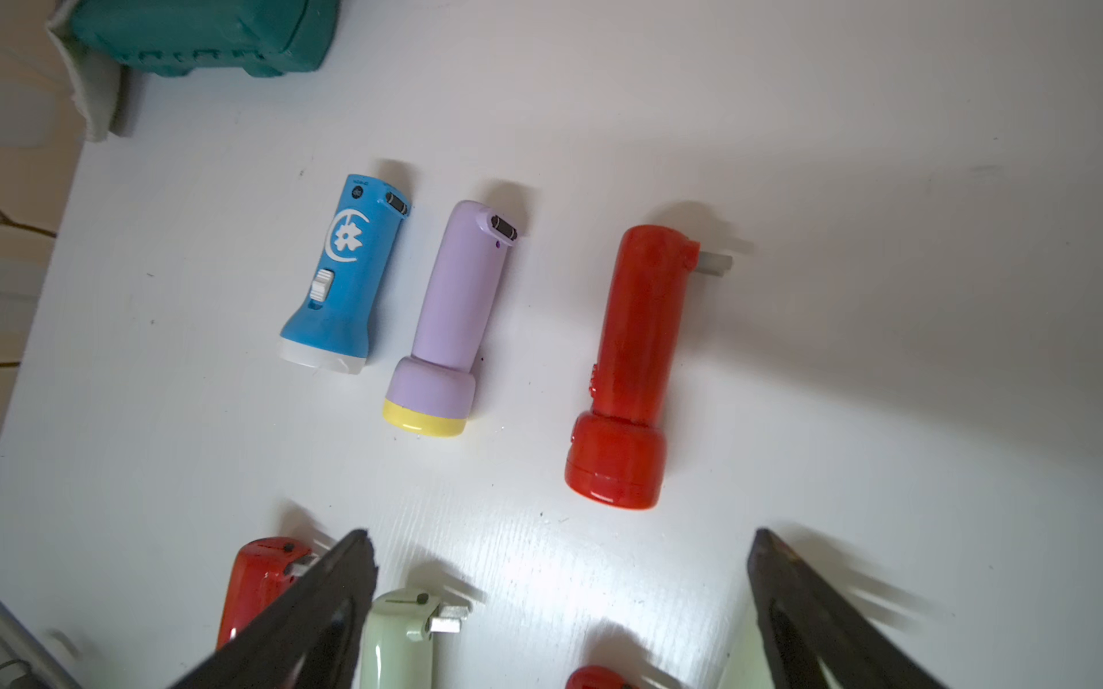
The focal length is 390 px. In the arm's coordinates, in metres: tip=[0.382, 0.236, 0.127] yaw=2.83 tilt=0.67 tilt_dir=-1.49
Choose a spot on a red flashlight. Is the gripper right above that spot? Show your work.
Red flashlight: at (618, 443)
Where the gripper would land: (613, 489)
Offset right in the image ~ 0.002 m
Offset up in the image ~ 0.017 m
Image right, in the arm's axes = (cos(yaw), sin(yaw)) = (cos(2.83), sin(2.83)) = (-0.952, 0.307)
Image up, in the arm's axes = (-sin(yaw), cos(yaw)) = (-0.307, -0.952)
Move = offset right * image right + offset up * image up = 0.002 * (-0.952, 0.307) + 0.017 * (-0.307, -0.952) = (-0.007, -0.016) m
Target = tip + move = (0.382, 0.236) + (-0.007, -0.016) = (0.375, 0.220) m
Distance to move = sqrt((-0.007)**2 + (-0.016)**2) = 0.017 m
Lined up (within 0.02 m)? 0.017 < 0.02, so yes
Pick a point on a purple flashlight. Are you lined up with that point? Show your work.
Purple flashlight: at (431, 393)
Where the gripper would land: (613, 489)
Offset right in the image ~ -0.098 m
Offset up in the image ~ 0.038 m
Image right, in the arm's axes = (cos(yaw), sin(yaw)) = (cos(2.83), sin(2.83)) = (-0.952, 0.307)
Image up, in the arm's axes = (-sin(yaw), cos(yaw)) = (-0.307, -0.952)
Move = offset right * image right + offset up * image up = -0.098 * (-0.952, 0.307) + 0.038 * (-0.307, -0.952) = (0.082, -0.066) m
Target = tip + move = (0.382, 0.236) + (0.082, -0.066) = (0.464, 0.170) m
Distance to move = sqrt(0.082**2 + (-0.066)**2) = 0.105 m
Lined up (within 0.02 m)? 0.105 >= 0.02, so no
